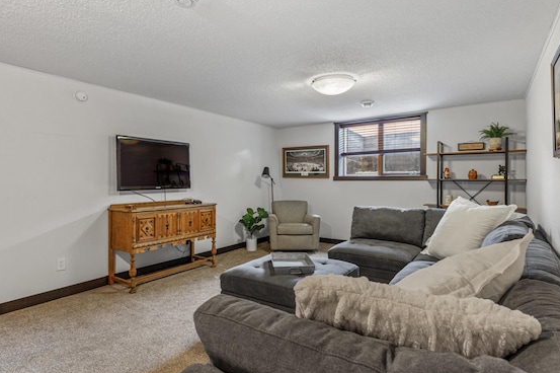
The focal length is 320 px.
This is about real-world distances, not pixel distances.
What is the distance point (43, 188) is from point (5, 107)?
0.79 meters

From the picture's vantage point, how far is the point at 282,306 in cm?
230

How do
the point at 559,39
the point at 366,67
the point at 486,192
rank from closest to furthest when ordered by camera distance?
the point at 559,39, the point at 366,67, the point at 486,192

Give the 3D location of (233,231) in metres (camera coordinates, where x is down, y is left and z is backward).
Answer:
(0.76, 0.79, -5.45)

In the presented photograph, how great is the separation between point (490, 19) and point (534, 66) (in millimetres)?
1287

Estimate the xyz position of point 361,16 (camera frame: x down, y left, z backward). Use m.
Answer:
(-1.11, -0.53, -2.09)

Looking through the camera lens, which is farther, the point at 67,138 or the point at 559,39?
the point at 67,138

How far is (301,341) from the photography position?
0.73 m

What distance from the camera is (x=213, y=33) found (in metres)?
2.30

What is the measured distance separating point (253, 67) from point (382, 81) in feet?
4.61

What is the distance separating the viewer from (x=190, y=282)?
3.72 metres

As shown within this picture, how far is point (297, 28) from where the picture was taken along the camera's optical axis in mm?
2247

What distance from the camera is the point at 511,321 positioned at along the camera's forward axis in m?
0.71

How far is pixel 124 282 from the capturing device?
3.50m

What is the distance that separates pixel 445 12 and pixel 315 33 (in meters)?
0.84

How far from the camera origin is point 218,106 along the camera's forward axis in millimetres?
4544

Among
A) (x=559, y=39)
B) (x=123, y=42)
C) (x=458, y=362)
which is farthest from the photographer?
(x=123, y=42)

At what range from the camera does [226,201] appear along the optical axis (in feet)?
17.3

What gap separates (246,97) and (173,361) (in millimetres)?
2983

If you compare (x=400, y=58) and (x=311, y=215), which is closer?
(x=400, y=58)

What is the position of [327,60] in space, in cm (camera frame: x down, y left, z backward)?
(-111, -42, -283)

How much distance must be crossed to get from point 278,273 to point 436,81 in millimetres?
2642

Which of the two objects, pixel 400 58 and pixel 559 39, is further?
pixel 400 58
